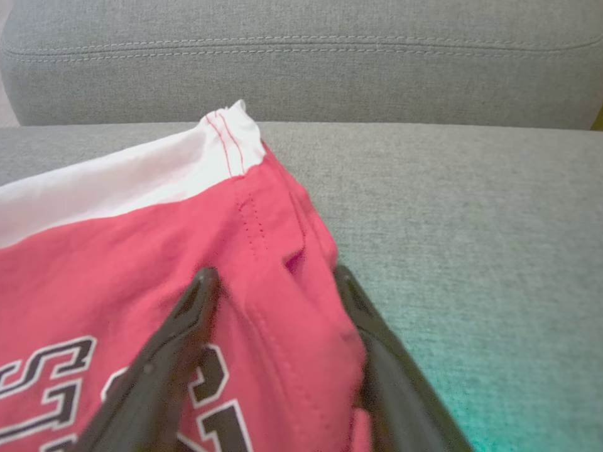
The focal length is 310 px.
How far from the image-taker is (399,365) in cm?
7.2

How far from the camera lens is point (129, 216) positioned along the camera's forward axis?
11.4 cm

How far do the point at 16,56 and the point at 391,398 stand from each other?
1.233 ft

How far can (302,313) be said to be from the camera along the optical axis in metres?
0.083

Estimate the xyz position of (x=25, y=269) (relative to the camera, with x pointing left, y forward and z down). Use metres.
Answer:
(0.099, 0.099, 0.015)

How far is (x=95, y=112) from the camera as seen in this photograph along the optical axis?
26.3cm

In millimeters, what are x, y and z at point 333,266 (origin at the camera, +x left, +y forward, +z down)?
(-10, 102, 13)

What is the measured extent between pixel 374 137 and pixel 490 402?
114 millimetres

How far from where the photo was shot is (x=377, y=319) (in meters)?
0.083

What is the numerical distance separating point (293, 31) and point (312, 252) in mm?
201

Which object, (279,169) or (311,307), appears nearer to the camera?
(311,307)

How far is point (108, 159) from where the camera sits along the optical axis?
12.3cm

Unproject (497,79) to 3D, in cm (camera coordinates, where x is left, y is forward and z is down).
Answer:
(-14.4, 24.8, -10.7)

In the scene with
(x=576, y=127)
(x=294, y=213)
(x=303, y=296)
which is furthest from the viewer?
(x=576, y=127)

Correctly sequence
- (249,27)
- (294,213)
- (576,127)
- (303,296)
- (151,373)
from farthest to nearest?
(576,127)
(249,27)
(294,213)
(303,296)
(151,373)

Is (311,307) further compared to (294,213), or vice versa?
(294,213)

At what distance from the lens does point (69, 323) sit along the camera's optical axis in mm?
86

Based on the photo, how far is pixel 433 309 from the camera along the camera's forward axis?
0.098 m

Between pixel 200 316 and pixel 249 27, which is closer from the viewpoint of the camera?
pixel 200 316

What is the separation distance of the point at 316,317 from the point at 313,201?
0.181 ft

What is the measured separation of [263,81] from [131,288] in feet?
0.665

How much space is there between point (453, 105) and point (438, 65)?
0.032 meters

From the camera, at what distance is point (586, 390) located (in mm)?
86
